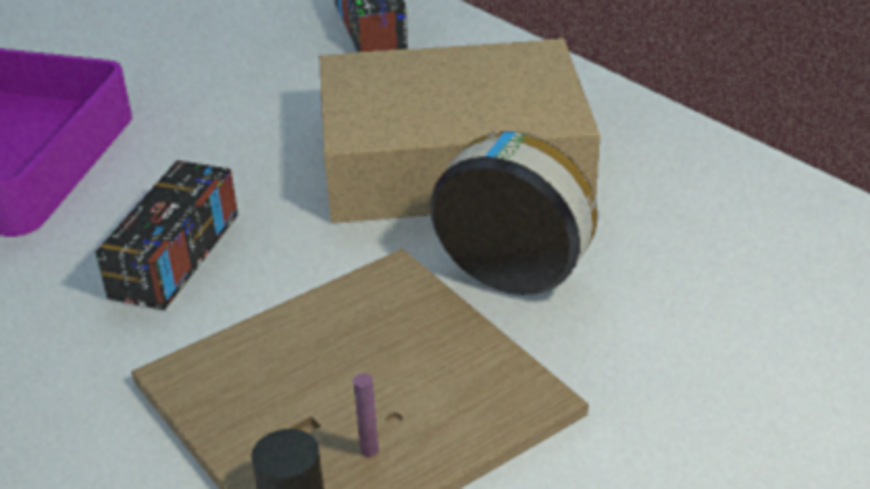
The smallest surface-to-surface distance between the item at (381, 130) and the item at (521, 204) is 29 millimeters.
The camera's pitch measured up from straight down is 53°.
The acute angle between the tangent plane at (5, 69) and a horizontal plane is 90°.
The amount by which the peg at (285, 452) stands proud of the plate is 25 millimeters.
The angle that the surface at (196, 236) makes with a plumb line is 0°.
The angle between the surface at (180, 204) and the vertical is 90°.
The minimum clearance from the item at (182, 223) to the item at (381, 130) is 53 millimeters.
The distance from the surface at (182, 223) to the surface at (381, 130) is 126 millimeters.
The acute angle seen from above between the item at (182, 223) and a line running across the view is 72°.
